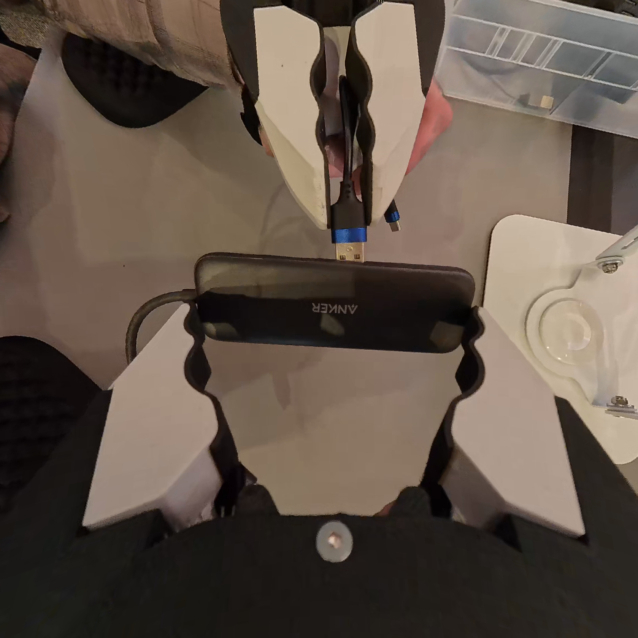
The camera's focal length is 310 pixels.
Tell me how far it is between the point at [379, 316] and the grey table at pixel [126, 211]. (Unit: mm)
300
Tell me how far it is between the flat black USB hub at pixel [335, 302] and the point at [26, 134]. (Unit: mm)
400
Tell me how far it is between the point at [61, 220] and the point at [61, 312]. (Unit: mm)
92
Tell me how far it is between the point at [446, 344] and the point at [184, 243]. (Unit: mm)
270
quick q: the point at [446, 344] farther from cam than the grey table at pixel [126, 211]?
No
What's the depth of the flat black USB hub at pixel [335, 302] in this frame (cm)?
13.3
